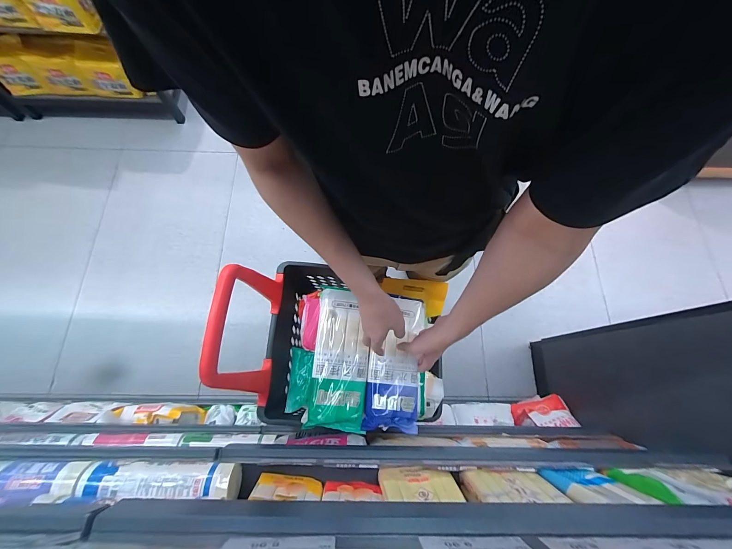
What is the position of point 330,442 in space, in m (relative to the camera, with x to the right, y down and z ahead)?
(-0.086, 0.410, 0.764)

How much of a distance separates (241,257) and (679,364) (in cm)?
166.3

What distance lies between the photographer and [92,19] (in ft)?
4.194

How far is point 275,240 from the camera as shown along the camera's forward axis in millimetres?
1638

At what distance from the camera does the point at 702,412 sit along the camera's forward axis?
70.7cm

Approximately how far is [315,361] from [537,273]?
459 millimetres

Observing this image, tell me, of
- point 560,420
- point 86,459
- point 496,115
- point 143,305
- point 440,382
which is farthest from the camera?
point 143,305

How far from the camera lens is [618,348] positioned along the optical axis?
1.034m

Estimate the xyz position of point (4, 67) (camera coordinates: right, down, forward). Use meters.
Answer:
(-1.835, -1.054, 1.589)

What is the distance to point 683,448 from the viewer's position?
0.710 meters

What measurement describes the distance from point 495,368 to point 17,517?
1.462 meters

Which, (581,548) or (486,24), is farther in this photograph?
(581,548)

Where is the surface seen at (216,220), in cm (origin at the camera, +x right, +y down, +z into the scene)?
(-76.9, -27.9, 160.6)

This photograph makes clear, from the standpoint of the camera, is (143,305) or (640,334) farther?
(143,305)

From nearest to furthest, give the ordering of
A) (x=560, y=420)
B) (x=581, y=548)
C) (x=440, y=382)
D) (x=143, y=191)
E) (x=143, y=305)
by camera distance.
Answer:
1. (x=581, y=548)
2. (x=440, y=382)
3. (x=560, y=420)
4. (x=143, y=305)
5. (x=143, y=191)

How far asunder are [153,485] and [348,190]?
1.904ft

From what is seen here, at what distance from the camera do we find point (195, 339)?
1.521 meters

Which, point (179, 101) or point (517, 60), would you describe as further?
point (179, 101)

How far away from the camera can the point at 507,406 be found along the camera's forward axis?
1160 mm

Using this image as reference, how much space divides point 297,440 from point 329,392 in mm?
258

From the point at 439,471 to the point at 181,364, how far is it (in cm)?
132.8

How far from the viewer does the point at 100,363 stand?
136.6cm

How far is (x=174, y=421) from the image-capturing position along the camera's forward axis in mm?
981
